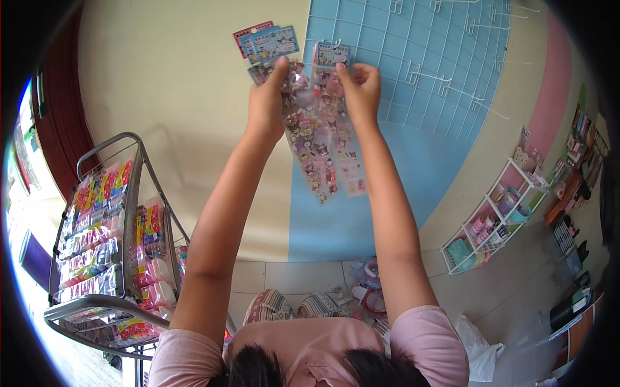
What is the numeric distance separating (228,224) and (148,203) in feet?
1.338

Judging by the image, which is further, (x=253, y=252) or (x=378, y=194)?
(x=253, y=252)

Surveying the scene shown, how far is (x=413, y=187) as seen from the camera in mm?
661

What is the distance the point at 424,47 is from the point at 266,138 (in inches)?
18.00

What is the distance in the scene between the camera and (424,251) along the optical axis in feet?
3.895

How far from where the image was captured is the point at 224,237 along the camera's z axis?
251mm

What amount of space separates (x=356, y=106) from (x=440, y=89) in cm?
34.2

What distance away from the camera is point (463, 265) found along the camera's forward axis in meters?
0.917

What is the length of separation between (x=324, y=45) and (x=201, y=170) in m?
0.477

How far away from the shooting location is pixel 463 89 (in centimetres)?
38.8

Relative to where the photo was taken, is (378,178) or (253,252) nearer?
(378,178)

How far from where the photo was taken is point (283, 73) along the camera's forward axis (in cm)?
23.0

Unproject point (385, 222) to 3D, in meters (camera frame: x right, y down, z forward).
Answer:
(0.122, 0.036, 0.311)

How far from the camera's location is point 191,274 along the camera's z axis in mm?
242

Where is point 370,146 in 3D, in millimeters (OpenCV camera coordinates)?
(94, -86, 300)

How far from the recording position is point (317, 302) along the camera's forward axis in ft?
2.279

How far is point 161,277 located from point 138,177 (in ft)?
0.754

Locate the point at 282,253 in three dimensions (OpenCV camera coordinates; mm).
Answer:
(-133, 248, 894)

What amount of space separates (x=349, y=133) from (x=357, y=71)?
5.02 inches

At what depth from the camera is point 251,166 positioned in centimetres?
24.9
